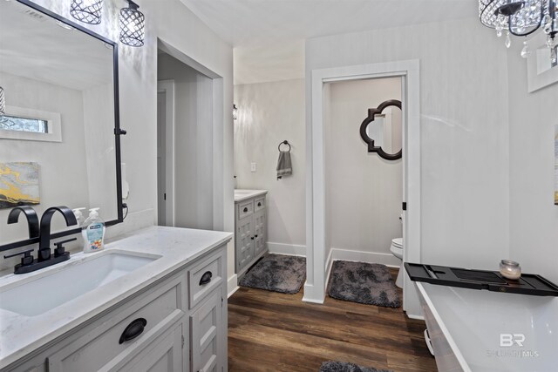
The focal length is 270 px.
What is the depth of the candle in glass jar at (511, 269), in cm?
155.3
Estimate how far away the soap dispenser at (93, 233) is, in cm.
119.7
